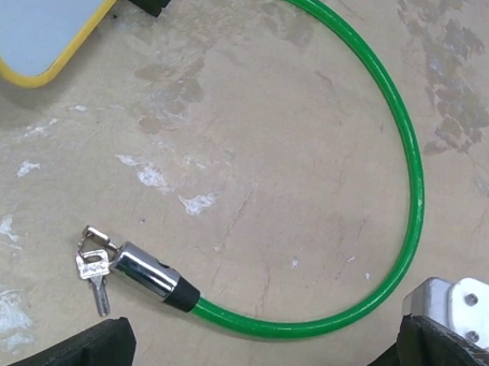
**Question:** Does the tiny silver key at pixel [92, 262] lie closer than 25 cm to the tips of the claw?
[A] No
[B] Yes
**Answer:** [B]

